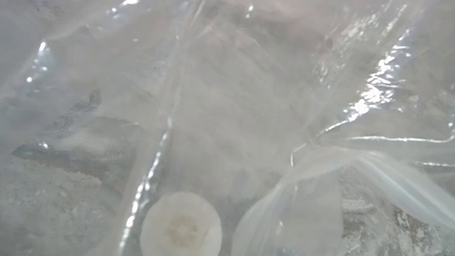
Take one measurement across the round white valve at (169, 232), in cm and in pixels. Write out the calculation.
Real size ≈ 5.5 cm
Endpoints: (141, 228), (222, 240)
Size in pixels = √((222 − 141)² + (240 − 228)²) = 82 px
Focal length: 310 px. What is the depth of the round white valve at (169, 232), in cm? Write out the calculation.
Depth = focal length × real size / size in pixels = 310 × 5.5 / 82 = 20.8 cm
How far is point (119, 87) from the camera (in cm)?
26.2
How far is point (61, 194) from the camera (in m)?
0.209
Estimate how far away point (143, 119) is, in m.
0.250
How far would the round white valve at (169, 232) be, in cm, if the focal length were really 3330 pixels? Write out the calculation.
Depth = focal length × real size / size in pixels = 3330 × 5.5 / 82 = 223.4 cm
